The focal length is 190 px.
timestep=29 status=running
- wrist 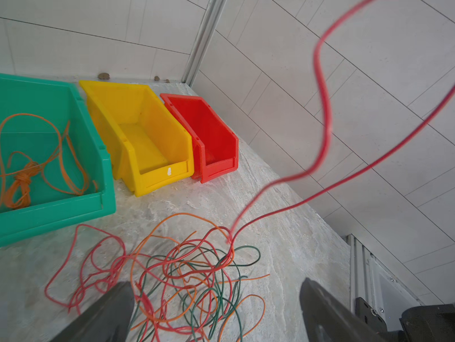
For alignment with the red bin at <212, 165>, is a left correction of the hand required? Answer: Yes.
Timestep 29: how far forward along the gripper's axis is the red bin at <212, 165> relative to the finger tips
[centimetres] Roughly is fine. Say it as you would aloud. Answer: Twenty-seven centimetres.
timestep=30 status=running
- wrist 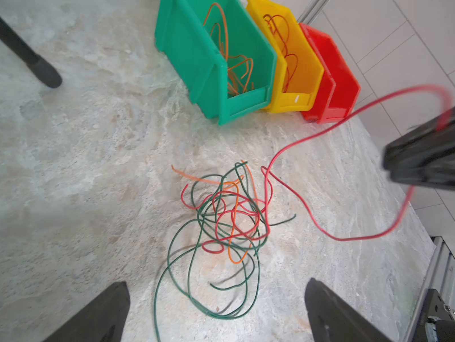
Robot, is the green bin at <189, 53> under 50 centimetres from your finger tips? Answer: Yes.
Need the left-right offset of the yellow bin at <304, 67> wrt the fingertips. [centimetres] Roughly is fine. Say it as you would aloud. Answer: Sixteen centimetres to the right.
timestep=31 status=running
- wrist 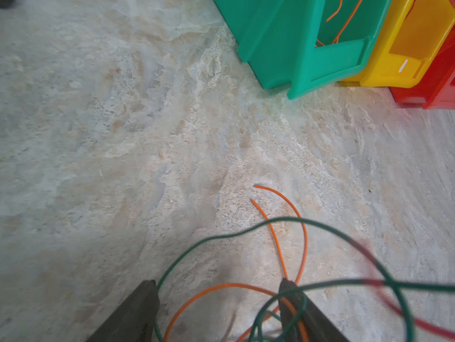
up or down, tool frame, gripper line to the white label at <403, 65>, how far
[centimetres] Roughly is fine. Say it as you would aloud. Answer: Ten centimetres up.
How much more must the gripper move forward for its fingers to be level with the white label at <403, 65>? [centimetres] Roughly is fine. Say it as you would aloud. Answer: Seventeen centimetres.
